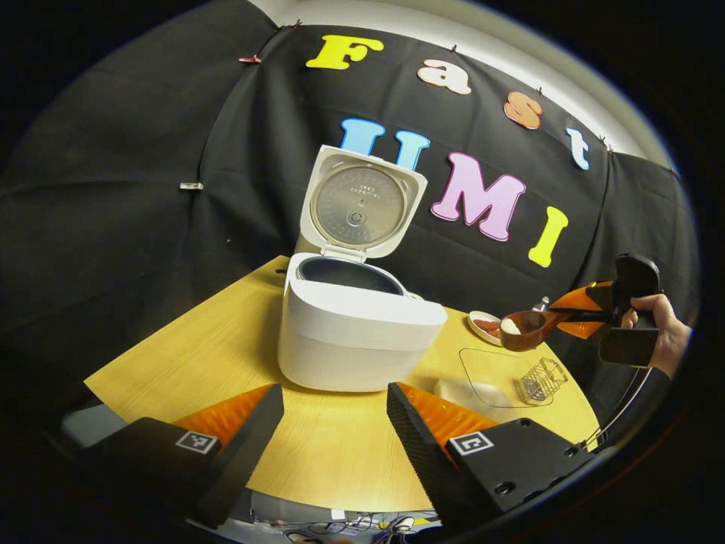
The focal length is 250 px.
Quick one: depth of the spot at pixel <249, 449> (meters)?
roughly 0.071 meters
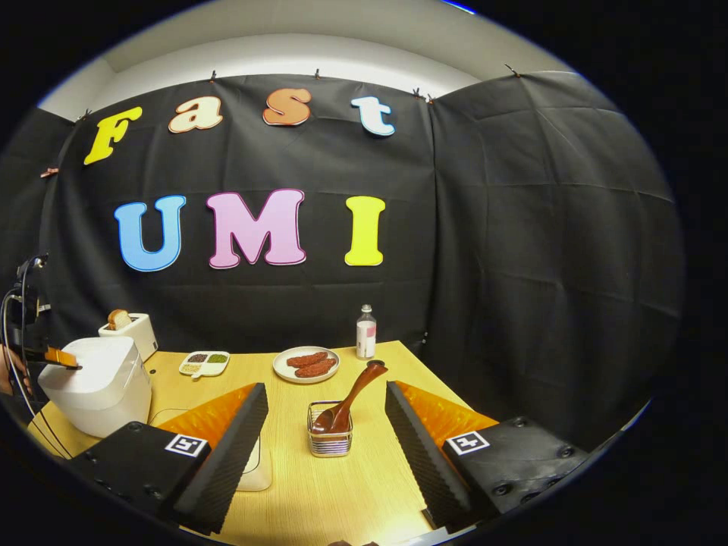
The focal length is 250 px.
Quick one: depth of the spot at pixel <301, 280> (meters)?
roughly 0.881 meters
